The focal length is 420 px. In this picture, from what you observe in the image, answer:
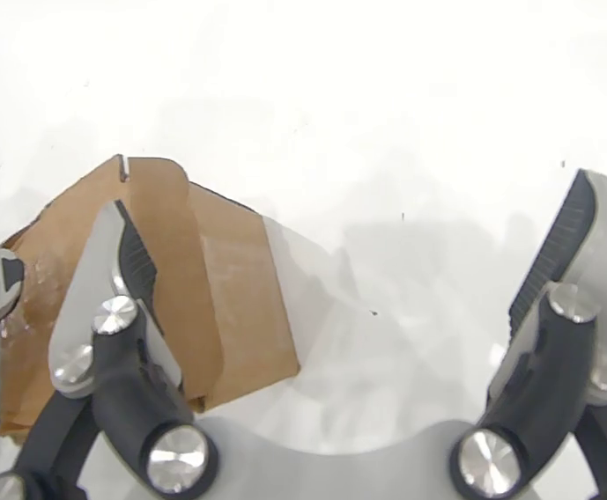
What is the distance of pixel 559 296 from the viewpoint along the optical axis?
3.18 inches

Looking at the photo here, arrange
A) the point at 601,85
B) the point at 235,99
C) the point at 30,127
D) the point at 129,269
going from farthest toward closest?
the point at 30,127
the point at 235,99
the point at 601,85
the point at 129,269

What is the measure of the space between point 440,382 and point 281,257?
0.09 meters

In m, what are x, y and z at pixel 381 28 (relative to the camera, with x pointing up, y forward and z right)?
(0.125, 0.222, 0.046)

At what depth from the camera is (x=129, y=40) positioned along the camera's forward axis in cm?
28.6

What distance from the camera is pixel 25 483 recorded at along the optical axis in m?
0.07

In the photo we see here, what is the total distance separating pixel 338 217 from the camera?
0.702ft

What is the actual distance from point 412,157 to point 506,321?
3.37 inches

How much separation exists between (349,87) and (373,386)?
0.495 ft

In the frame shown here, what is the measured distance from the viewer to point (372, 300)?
20.3cm

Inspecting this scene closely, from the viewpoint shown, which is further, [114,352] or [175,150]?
[175,150]

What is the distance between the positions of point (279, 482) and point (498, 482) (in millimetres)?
29

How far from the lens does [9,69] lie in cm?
32.5

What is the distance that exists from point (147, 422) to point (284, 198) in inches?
6.49

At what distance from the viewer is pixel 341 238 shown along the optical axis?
212 millimetres

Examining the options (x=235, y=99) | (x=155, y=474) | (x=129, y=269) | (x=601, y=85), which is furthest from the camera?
(x=235, y=99)

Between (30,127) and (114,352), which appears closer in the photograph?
(114,352)

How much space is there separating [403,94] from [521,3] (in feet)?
0.26

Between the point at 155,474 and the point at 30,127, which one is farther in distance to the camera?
the point at 30,127

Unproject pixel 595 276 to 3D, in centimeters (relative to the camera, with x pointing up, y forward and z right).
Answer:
(-0.5, 8.1, 5.8)

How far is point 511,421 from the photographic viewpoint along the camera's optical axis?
0.07m

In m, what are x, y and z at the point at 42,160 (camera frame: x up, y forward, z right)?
(0.061, 0.292, -0.179)

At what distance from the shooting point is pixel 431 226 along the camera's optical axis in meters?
0.20
